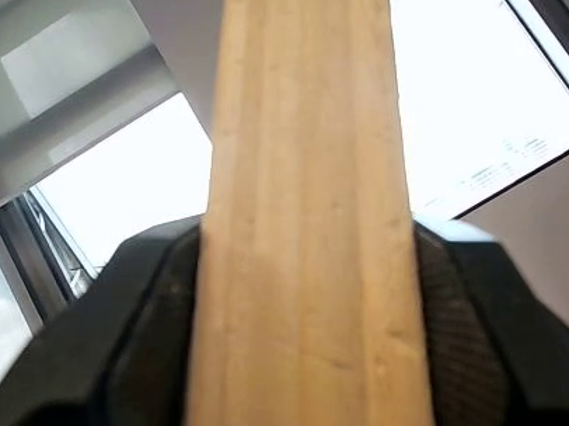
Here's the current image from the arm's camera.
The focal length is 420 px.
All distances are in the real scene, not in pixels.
distance from the point at (331,181) to the point at (236,114) is roughly 1in
The point at (380,376) sits 3in from the camera.
Seen from the camera, the point at (331,181) lies at a depth of 3in.
The distance between the lens and the point at (472,264) is 3in.
The range from the camera to the point at (432,301) is 3in.
From the camera, the point at (381,17) is more distant than the point at (292,286) by 1in.
In camera coordinates, the point at (236,114) has a depth of 4in.
